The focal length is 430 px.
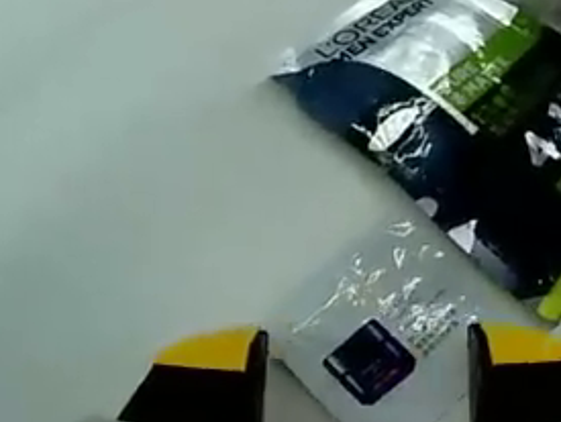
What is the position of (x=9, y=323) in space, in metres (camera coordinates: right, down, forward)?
(-0.126, 0.057, 0.167)

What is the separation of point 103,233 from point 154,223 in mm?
25

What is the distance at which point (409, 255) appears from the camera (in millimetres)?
145

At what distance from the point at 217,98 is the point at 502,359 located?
0.515 feet

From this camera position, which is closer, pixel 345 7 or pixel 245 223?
pixel 245 223

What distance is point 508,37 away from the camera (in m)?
0.168

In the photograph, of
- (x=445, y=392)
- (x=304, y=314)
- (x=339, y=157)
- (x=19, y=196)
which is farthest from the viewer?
(x=19, y=196)

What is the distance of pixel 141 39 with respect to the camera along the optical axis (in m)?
0.222

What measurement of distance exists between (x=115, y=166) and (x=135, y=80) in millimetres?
50

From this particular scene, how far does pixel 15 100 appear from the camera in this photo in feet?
0.744

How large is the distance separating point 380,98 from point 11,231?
0.187 meters

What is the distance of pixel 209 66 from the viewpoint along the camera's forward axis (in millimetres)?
201

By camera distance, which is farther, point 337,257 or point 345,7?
point 345,7

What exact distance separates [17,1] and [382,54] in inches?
12.40

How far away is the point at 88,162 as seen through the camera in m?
0.192

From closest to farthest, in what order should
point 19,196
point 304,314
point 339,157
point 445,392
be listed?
point 445,392, point 304,314, point 339,157, point 19,196

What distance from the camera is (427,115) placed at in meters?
0.160

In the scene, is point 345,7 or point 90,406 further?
point 345,7

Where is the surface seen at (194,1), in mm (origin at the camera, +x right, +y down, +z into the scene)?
(-54, -119, 228)

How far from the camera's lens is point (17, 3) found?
0.939 ft

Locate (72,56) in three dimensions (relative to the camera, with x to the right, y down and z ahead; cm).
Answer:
(-13.1, -8.7, 23.1)

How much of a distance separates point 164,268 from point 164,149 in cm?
5.4

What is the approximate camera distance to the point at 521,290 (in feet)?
0.422
